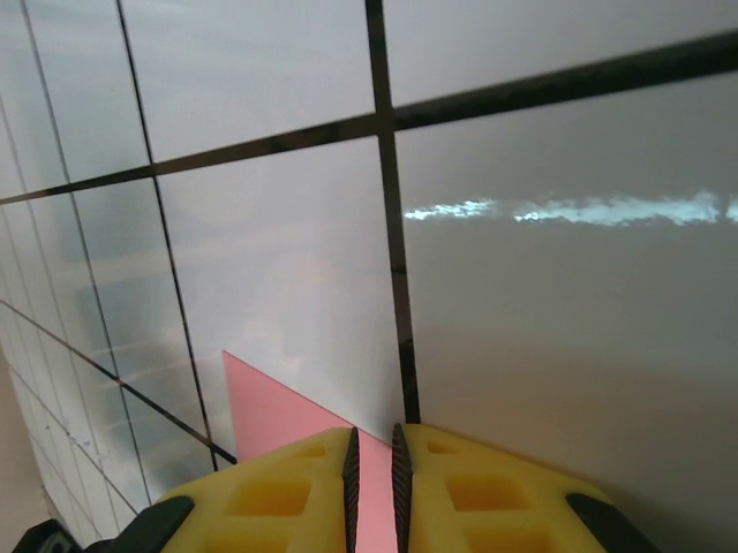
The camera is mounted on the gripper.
Which is the closer of the two, the spot at (416, 313) or the spot at (305, 338)?
That's the spot at (416, 313).
Next: depth of the spot at (247, 336) minus depth of the spot at (479, 470). Give it in millimeters.
Looks like 59 mm.
farther from camera: the spot at (208, 45) or the spot at (122, 177)?
The spot at (122, 177) is farther.
What's the distance from my viewpoint to the spot at (498, 401)? Give it in millimeters.
About 76 mm.
How much distance lies between the spot at (498, 401) and the spot at (122, 177), point to point? Give it in millimeters.
That's roughly 155 mm.
distance the spot at (305, 338) and the spot at (479, 470)
Give it in millimeters.
~53 mm
